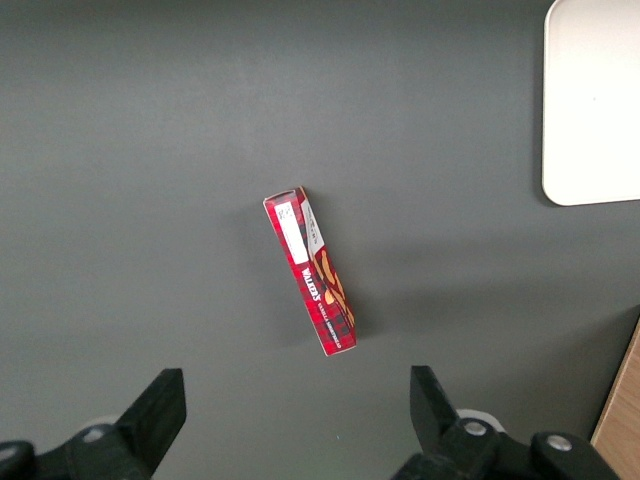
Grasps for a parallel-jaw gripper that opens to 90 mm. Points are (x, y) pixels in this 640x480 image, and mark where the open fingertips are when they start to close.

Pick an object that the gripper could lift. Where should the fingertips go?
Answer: [[292, 279], [327, 267]]

